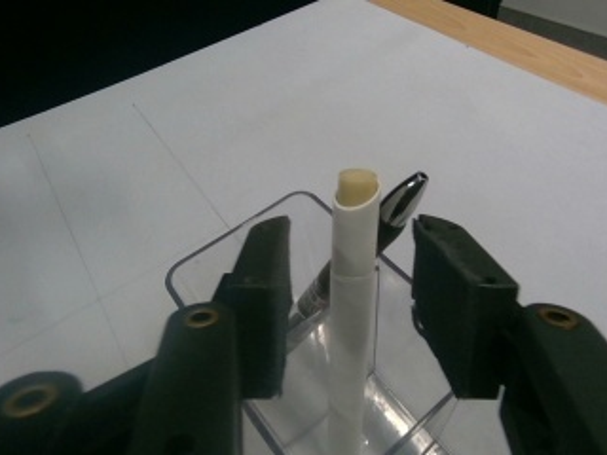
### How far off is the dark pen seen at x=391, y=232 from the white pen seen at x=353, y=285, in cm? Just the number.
1.5

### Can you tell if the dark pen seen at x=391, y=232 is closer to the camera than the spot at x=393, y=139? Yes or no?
Yes.

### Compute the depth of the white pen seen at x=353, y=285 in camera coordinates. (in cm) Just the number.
9.5

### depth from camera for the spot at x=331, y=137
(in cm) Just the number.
33.4

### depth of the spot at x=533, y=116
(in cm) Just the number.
32.1

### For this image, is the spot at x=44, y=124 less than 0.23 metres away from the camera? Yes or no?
No.

